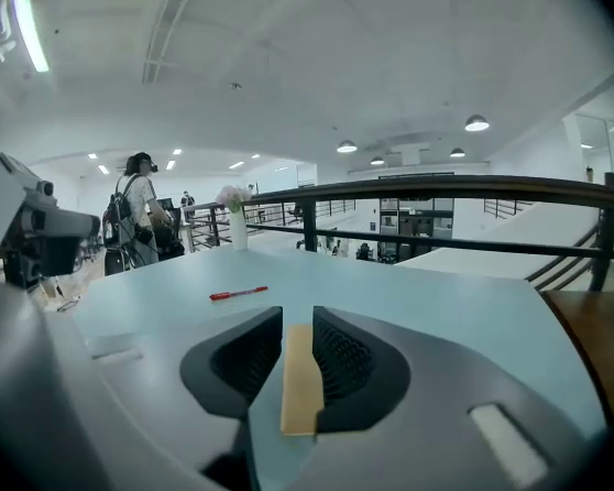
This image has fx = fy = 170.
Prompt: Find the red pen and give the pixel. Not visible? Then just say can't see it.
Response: 230,294

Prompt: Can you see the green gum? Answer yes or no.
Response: No

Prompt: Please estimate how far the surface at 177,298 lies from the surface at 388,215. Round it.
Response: 26 feet

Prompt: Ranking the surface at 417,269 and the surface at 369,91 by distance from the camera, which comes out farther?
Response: The surface at 369,91

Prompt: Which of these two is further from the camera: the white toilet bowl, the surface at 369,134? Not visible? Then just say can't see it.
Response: can't see it

